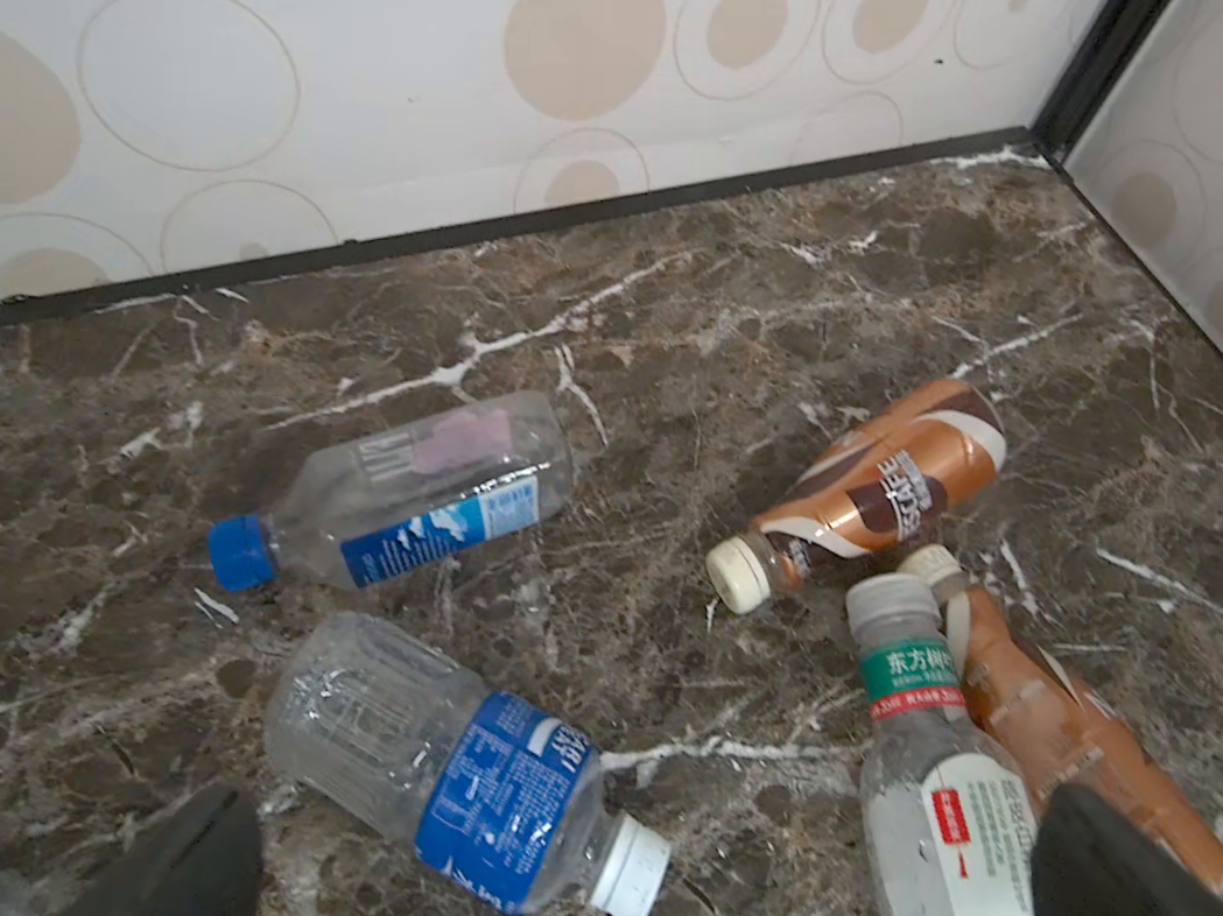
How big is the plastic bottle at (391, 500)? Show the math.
Actual span ≈ 16.1 cm
Edges: (213, 565), (563, 438)
Apparent span = √((563 - 213)² + (565 - 438)²) = 372 px
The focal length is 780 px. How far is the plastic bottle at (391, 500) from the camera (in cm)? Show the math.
Distance = focal length · actual span / apparent span = 780 · 16.1 / 372 = 33.8 cm
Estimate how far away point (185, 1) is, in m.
0.393
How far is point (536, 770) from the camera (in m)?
0.288
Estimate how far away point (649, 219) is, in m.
0.542
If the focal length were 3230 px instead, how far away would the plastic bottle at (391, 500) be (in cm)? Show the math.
Distance = focal length · actual span / apparent span = 3230 · 16.1 / 372 = 139.8 cm
